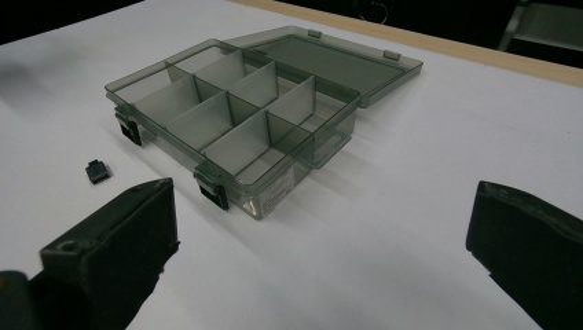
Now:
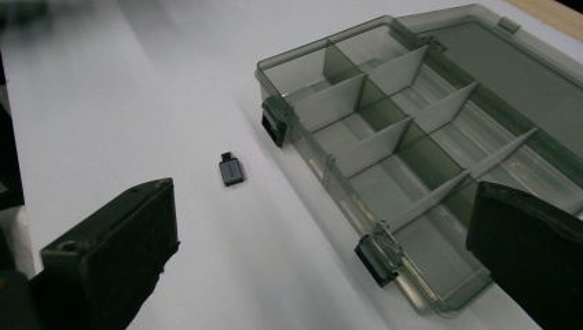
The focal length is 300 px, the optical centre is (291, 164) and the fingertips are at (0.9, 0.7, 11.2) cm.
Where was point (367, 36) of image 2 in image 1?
[202, 56]
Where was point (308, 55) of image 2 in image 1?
[153, 76]
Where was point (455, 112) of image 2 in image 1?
[275, 88]
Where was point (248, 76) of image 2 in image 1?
[108, 105]
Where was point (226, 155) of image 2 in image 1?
[92, 162]
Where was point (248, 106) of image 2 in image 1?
[112, 127]
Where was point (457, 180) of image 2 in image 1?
[259, 117]
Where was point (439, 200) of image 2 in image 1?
[263, 141]
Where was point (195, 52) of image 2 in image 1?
[64, 102]
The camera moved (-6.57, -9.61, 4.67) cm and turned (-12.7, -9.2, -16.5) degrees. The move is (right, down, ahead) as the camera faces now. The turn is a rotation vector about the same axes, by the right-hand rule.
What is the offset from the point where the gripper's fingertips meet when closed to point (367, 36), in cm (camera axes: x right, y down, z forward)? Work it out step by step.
Same point in image 1: (202, 56)
Lens distortion: small
Corrected for the turn = (202, 56) rotated by (12.7, 9.2, 16.5) degrees = (292, -39)
Disparity in x = 292 - 367 = -75 px
Pixels from centre = 292 - 291 = 1 px
Depth = (focal length * move right - pixels from centre * move ahead) / disparity = (300 * (-6.57) - 1 * 4.67) / (-75) = (-1971 - 4.67) / (-75) = -1975.67 / (-75) = 26.3 cm
Right of the camera ≈ 6.8 cm
Down from the camera ≈ -11.3 cm
From the fingertips = (right, down, depth) - fingertips = (6.8, -11.3, 26.3) - (0.9, 0.7, 11.2) = (5.9, -12.0, 15.1) cm
Between the fingers? no
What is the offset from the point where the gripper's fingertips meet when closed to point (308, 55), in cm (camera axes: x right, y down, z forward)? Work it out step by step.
Same point in image 1: (153, 76)
Lens distortion: small
Corrected for the turn = (153, 76) rotated by (12.7, 9.2, 16.5) degrees = (237, -27)
Disparity in y = -27 - 55 = -82 px
Pixels from centre = -27 - 164 = -191 px
Depth = (focal length * move down - pixels from centre * move ahead) / disparity = (300 * (-9.61) - (-191) * 4.67) / (-82) = (-2883 - (-891.97)) / (-82) = -1991.03 / (-82) = 24.3 cm
Right of the camera = (x - centre x) * depth / focal length = (308 - 291) * 24.3 / 300 = 1.4 cm
Down from the camera = (y - centre y) * depth / focal length = (55 - 164) * 24.3 / 300 = -8.8 cm
From the fingertips = (right, down, depth) - fingertips = (1.4, -8.8, 24.3) - (0.9, 0.7, 11.2) = (0.5, -9.5, 13.1) cm
Between the fingers? no
